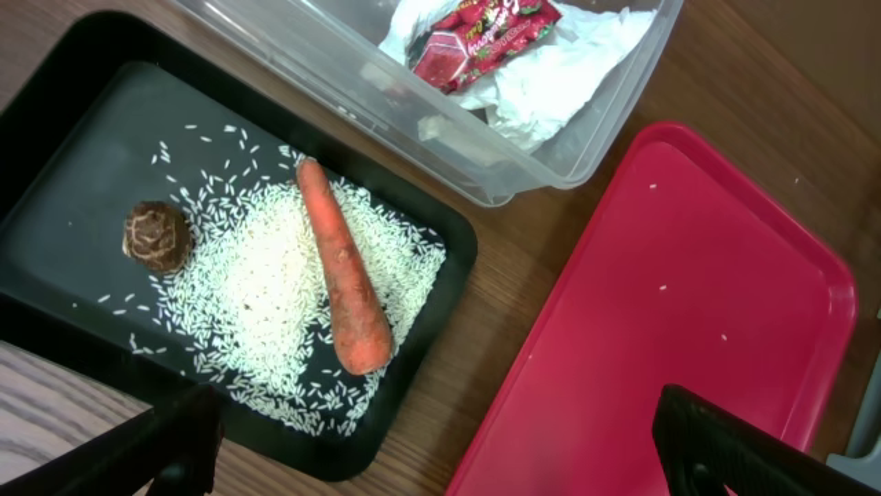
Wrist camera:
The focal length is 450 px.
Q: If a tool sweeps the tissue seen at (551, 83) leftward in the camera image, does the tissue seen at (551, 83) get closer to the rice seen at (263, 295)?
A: Yes.
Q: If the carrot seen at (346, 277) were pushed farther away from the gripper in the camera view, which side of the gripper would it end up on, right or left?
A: Left.
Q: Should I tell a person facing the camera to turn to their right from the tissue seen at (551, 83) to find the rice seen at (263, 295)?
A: Yes.
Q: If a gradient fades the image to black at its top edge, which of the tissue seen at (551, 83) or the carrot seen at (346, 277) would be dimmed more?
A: The tissue.
